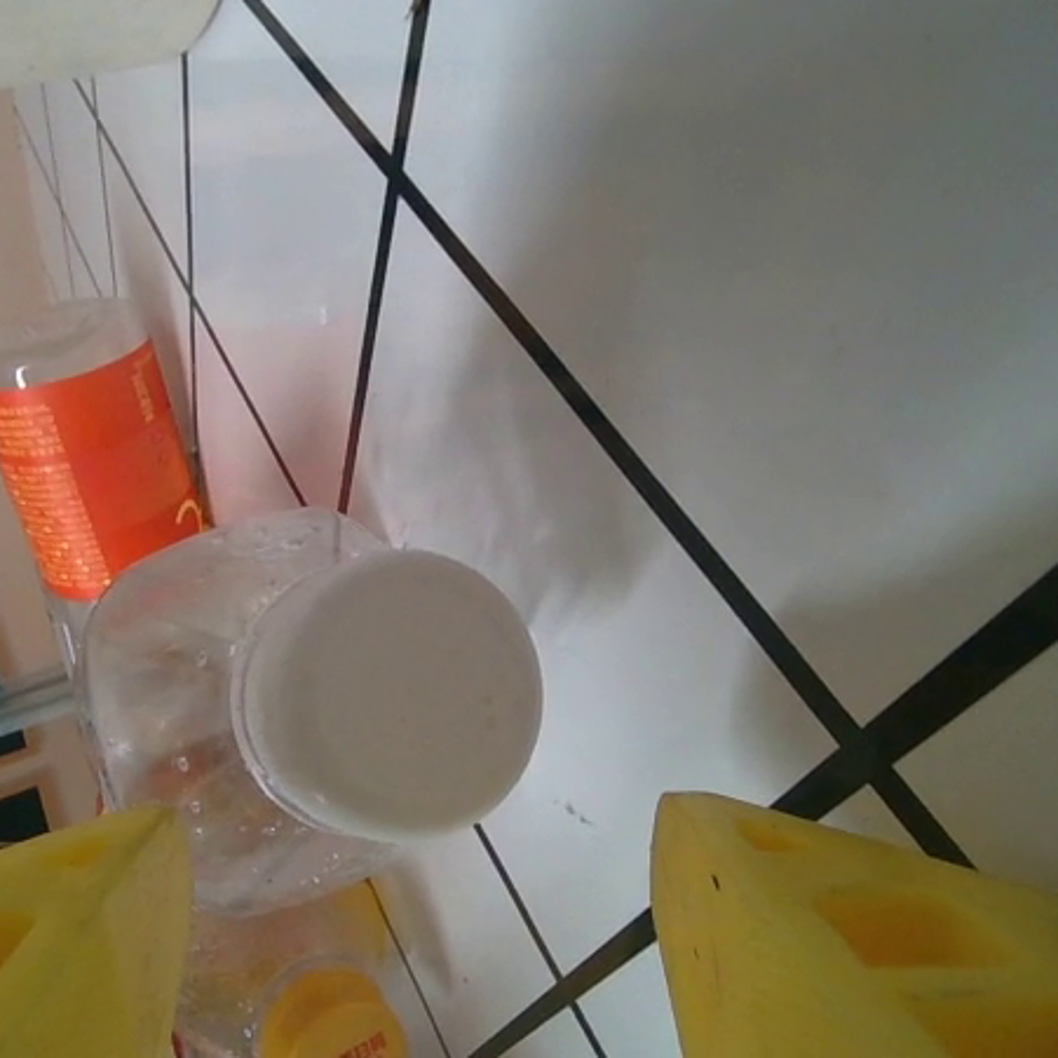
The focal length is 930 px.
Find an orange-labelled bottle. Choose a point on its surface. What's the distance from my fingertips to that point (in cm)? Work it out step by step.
Where the fingertips would meet: pixel (416, 846), depth ≈ 9.3 cm
Orange-labelled bottle: pixel (92, 460), depth ≈ 28.0 cm
Forward = object depth − fingertip depth = 28.0 − 9.3 = 18.7 cm
Right of the fingertips ≈ -9.4 cm
Down from the fingertips ≈ -4.8 cm
Distance = √(forward² + right² + down²) = √(18.7² + (-9.4)² + (-4.8)²) = 21.5 cm
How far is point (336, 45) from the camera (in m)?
0.144
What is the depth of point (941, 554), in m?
0.074
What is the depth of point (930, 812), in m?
0.082
